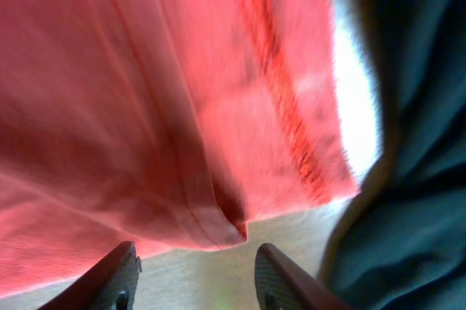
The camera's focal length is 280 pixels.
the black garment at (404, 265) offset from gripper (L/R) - 82 mm right
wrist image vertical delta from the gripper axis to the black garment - 14 mm down
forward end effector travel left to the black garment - 10 mm
